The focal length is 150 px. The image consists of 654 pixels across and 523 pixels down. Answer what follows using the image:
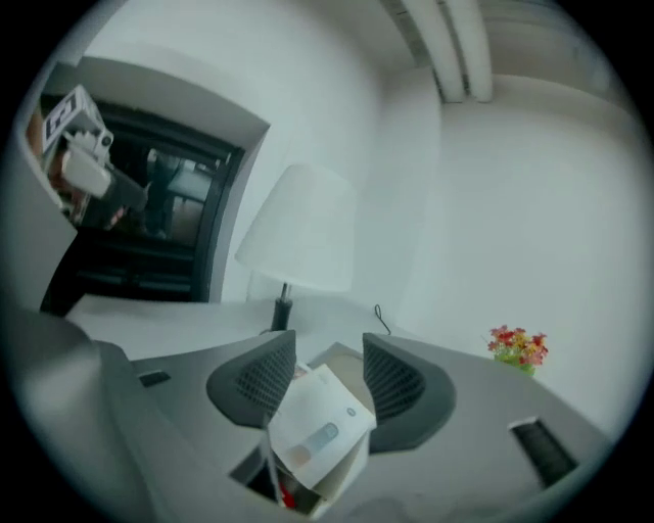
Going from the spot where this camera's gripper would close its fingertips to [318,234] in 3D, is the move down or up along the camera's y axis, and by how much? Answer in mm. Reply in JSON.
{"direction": "up", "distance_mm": 86}

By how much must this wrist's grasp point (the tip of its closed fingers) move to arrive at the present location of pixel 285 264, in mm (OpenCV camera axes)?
(-45, -48, 74)

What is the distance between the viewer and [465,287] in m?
0.526

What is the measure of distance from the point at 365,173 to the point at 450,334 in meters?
0.967

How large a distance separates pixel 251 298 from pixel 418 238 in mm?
754

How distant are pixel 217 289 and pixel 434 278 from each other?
0.886 meters

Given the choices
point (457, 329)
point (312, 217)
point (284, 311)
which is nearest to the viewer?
point (312, 217)

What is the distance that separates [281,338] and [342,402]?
14.8 centimetres

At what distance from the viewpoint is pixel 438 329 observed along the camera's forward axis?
544 mm

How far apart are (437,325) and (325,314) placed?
1.592ft

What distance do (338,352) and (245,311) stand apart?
1.110 feet

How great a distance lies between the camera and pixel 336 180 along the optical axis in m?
0.214

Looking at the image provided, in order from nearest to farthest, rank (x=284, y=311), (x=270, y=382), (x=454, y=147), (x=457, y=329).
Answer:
1. (x=270, y=382)
2. (x=284, y=311)
3. (x=457, y=329)
4. (x=454, y=147)

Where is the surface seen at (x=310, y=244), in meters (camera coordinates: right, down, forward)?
(-0.024, -0.019, 0.190)

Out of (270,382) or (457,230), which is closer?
(270,382)

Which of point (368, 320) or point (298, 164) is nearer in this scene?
point (298, 164)

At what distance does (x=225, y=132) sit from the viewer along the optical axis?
447mm

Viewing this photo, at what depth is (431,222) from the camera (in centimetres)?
62.8

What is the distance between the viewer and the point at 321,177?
205 mm

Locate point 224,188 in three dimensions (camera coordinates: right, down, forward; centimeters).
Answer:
(-47.1, -32.2, 57.6)

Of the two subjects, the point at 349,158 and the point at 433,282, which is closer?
the point at 433,282

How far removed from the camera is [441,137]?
0.620 m

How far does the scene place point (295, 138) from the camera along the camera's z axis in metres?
0.500

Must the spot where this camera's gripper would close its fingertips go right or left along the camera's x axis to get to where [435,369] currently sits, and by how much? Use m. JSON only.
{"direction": "right", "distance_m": 0.055}

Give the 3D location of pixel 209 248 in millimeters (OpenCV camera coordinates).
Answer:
(-543, -51, 598)

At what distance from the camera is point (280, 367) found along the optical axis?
89mm

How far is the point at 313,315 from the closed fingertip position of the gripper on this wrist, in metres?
0.480
